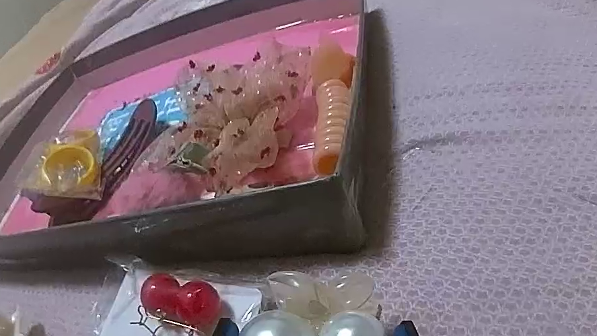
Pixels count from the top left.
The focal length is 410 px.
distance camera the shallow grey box 144mm
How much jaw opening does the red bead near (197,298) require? 17mm
